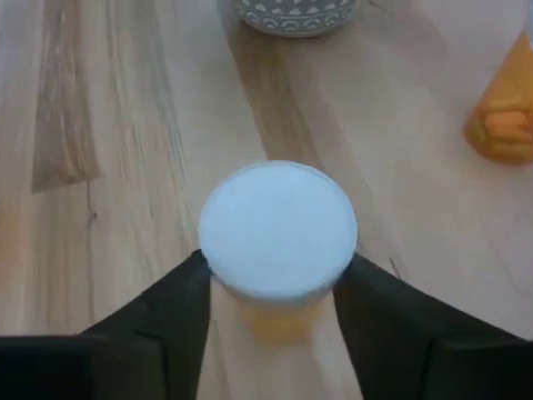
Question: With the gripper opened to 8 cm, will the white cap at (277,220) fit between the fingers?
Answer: Yes.

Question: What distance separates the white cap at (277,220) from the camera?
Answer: The depth is 9.9 cm.

